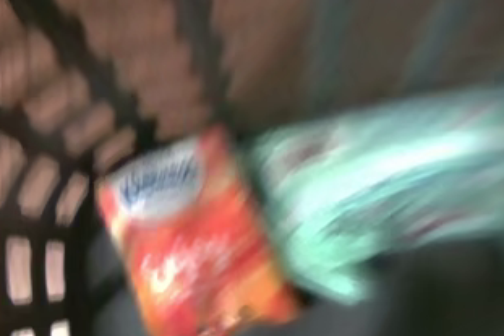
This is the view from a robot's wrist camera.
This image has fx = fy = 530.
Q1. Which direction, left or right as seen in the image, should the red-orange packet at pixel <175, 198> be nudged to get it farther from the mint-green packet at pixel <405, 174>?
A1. left

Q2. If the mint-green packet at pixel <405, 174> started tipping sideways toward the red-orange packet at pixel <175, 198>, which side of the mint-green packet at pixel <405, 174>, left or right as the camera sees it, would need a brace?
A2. left

